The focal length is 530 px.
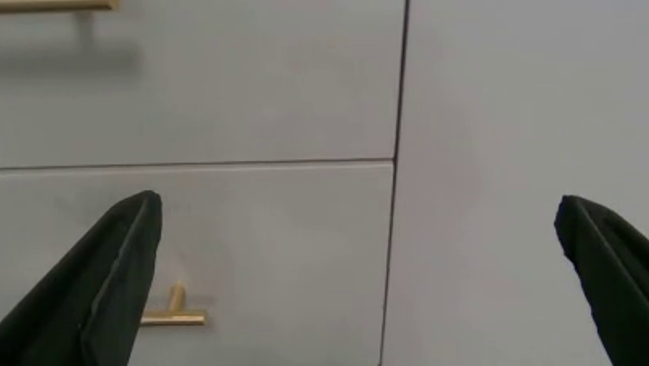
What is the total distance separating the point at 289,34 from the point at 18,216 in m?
0.230

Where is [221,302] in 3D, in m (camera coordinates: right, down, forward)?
(-0.085, 0.098, 0.429)

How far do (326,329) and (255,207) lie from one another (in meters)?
0.160

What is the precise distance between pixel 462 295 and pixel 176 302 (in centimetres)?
23.3

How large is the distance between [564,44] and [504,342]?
30.0cm

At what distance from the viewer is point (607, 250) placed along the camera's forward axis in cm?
10.5

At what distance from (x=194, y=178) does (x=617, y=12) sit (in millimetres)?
257

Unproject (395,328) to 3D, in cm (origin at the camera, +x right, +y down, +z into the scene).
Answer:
(6.3, 12.9, 46.0)

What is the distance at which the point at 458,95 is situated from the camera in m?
0.306

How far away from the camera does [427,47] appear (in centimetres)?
28.6

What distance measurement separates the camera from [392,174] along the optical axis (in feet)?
1.119

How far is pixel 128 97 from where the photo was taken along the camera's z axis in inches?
11.83

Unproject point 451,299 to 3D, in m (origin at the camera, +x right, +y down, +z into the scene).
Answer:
(0.106, 0.096, 0.432)

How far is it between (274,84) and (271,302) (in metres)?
0.203

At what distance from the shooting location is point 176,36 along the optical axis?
27.8 centimetres

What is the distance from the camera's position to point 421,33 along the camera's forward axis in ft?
0.921

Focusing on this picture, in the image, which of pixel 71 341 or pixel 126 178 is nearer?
pixel 71 341

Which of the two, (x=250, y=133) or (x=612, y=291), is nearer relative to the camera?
(x=612, y=291)

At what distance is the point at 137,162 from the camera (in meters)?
0.330

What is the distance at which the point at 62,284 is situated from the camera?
0.090 m

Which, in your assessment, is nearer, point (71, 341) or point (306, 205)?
point (71, 341)
